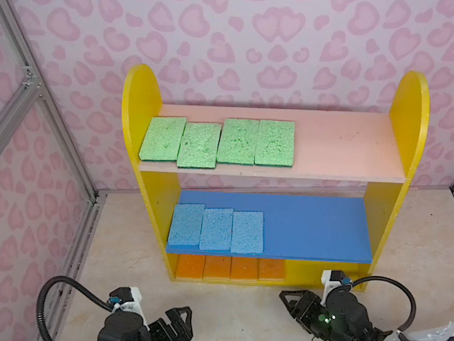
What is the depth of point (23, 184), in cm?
93.5
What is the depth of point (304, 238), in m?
0.925
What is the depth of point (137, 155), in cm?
70.0
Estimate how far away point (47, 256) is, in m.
1.044
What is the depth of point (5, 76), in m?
0.866
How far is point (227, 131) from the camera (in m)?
0.744
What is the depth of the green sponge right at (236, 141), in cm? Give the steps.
True size ≈ 7.5 cm
Endpoints: (217, 138), (256, 144)
Apparent size = √((256 − 217)² + (144 − 138)²) = 39 px
Focal length ≈ 380 px
Depth = focal length × true size ÷ apparent size = 380 × 7.5 ÷ 39 = 73.1 cm
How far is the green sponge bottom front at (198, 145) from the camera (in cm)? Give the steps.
True size ≈ 7.1 cm
Endpoints: (179, 145), (217, 145)
Apparent size = 217 − 179 = 38 px
Depth = focal length × true size ÷ apparent size = 380 × 7.1 ÷ 38 = 71.0 cm
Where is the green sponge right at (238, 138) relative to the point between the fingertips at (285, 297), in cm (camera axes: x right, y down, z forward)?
-10.3, -33.1, -16.7
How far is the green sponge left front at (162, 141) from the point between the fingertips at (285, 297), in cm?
44.1
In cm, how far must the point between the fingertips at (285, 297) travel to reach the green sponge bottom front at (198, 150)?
39.9
